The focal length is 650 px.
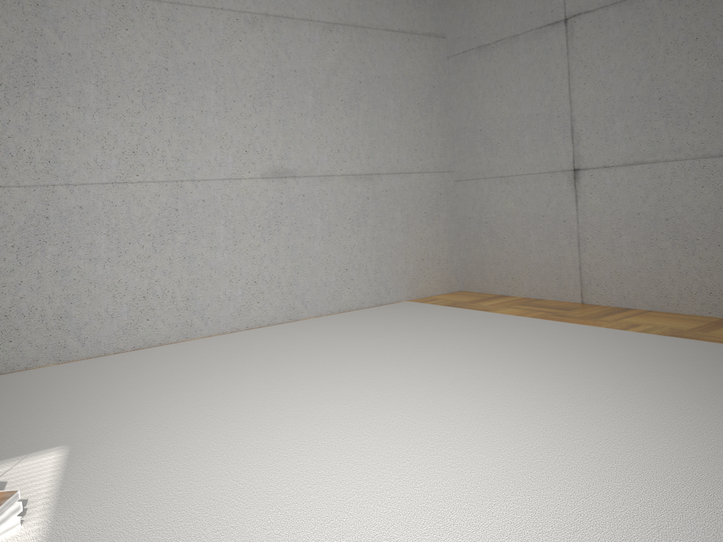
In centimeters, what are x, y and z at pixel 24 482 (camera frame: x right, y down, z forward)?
(-122, 77, 243)

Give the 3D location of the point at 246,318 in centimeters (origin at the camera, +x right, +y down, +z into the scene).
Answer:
(-90, 37, 514)

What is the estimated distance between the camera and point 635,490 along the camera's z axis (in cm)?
206

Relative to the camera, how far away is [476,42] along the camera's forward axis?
5902 mm

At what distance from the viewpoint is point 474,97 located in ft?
19.7

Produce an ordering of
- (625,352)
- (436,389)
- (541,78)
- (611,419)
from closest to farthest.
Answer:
1. (611,419)
2. (436,389)
3. (625,352)
4. (541,78)

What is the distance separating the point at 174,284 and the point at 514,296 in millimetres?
2972

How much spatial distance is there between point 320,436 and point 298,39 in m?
3.67

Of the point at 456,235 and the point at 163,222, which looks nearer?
the point at 163,222

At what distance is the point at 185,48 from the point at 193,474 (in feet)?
11.2

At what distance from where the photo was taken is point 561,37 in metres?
5.15

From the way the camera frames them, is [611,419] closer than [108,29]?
Yes

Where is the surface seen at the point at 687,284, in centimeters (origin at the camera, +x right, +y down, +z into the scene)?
(230, 10, 460)

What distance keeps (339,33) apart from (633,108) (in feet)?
8.19

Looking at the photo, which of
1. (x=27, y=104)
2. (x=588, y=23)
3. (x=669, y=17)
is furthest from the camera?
(x=588, y=23)

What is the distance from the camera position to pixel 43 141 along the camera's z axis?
4.22m

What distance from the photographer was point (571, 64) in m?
5.11

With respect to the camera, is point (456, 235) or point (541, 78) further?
point (456, 235)

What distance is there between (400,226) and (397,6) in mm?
2044

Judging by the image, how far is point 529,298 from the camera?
5.73 meters

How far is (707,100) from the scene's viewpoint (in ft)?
14.1

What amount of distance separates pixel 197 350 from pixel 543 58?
362 centimetres

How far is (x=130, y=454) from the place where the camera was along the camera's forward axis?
2.64 metres
